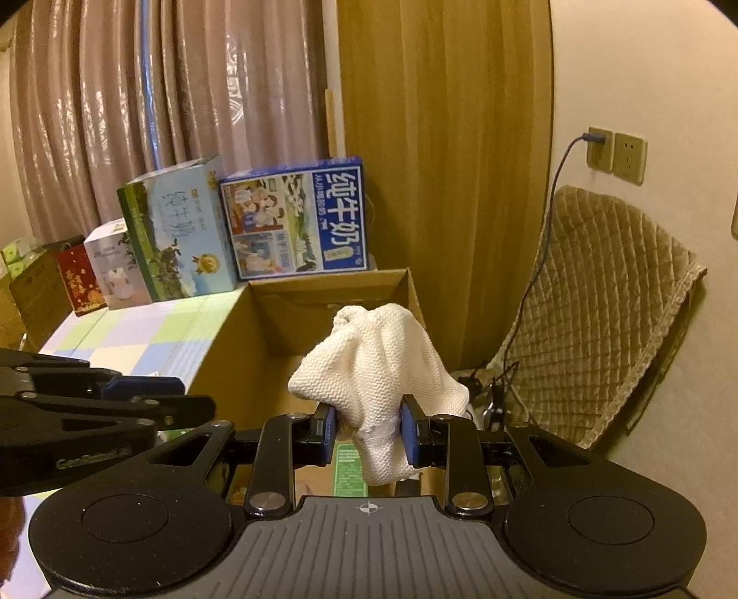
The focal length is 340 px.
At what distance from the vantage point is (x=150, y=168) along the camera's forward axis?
1.237 metres

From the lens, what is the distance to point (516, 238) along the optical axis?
0.827 meters

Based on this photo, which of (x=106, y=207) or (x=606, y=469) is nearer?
(x=606, y=469)

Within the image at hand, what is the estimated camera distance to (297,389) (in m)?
0.126

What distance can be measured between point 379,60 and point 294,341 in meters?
0.571

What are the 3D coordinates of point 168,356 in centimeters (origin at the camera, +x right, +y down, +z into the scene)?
(-33.9, 6.5, 51.5)

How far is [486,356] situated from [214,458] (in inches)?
41.69

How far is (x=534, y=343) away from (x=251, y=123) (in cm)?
135.6

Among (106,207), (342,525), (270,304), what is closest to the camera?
(342,525)

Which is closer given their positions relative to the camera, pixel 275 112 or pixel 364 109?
pixel 364 109

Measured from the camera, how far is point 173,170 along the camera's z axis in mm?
518

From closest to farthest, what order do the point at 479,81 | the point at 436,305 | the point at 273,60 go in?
the point at 479,81
the point at 436,305
the point at 273,60

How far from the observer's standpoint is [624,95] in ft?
1.331

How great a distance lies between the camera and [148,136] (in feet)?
3.818

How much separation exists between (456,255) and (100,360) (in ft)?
2.722

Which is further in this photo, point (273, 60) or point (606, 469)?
point (273, 60)

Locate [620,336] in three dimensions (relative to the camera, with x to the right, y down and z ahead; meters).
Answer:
(0.441, 0.032, 0.486)

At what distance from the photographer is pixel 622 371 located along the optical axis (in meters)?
0.475

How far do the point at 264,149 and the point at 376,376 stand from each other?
1.509 meters

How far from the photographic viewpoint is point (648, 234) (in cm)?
41.1

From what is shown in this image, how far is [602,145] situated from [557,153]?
0.170 meters

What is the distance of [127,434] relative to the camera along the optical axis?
0.331 feet

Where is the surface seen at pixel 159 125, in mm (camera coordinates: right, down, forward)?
(-921, -851, 1140)
